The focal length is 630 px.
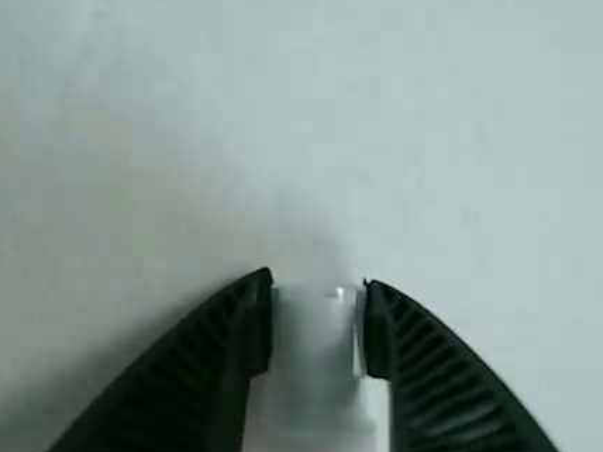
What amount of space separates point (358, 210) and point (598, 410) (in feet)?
0.299

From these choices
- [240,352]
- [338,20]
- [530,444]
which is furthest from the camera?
[338,20]

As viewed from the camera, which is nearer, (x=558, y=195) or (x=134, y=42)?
(x=134, y=42)

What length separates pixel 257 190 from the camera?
0.472 feet

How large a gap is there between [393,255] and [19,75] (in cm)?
8.9

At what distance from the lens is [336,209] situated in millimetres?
150

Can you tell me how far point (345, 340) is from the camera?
0.435 feet

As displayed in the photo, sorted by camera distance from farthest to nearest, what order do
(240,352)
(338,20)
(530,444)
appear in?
(338,20), (240,352), (530,444)

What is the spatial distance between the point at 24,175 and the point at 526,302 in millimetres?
124

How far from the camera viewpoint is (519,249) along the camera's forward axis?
168mm

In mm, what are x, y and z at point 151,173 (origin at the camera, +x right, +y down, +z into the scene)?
(-31, -11, 136)

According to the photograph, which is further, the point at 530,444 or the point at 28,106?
the point at 28,106

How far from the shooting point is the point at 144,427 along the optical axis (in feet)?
0.316

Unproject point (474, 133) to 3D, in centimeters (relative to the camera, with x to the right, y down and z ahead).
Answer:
(4.6, -2.5, 16.5)

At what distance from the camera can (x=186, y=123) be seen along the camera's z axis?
0.140m

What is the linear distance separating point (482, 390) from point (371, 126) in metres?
0.076

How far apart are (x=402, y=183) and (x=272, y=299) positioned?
4.6 centimetres

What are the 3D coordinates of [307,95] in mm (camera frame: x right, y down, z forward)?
(2, -31, 150)

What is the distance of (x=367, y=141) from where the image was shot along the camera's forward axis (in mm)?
154

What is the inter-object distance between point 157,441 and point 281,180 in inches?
2.69

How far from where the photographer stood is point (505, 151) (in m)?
0.168

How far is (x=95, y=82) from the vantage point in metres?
0.134

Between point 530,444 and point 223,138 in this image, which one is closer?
point 530,444
